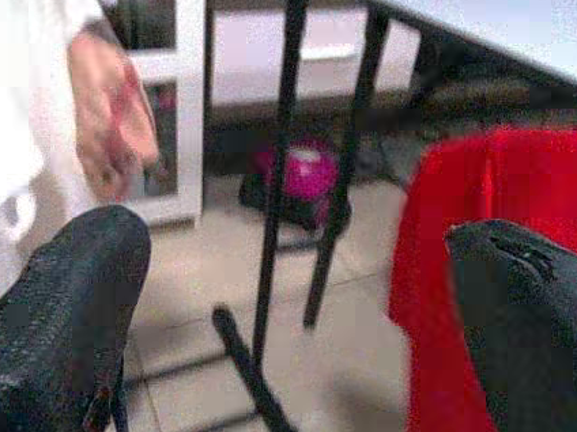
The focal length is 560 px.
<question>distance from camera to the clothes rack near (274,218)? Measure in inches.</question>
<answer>Roughly 32.4in.</answer>
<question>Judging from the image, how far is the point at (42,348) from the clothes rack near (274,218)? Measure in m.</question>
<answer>Around 0.761m, point to point.</answer>
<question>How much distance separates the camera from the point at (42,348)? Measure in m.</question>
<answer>Maybe 0.062m.</answer>
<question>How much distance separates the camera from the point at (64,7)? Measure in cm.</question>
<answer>The depth is 43.0cm.</answer>
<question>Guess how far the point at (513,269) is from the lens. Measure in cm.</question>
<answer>Around 8.1cm.</answer>
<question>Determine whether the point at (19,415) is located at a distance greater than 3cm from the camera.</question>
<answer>yep</answer>
